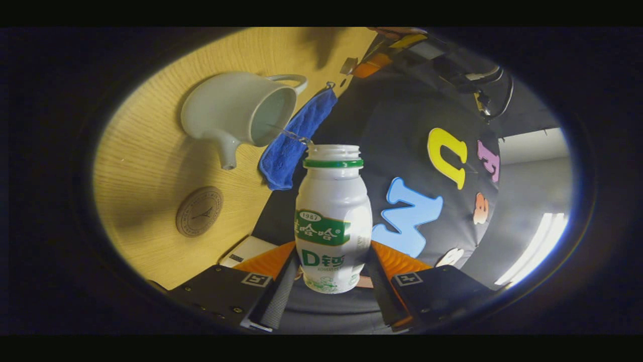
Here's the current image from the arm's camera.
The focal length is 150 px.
width of the bottle located at (x=333, y=216) (cm)? -> 5.5cm.
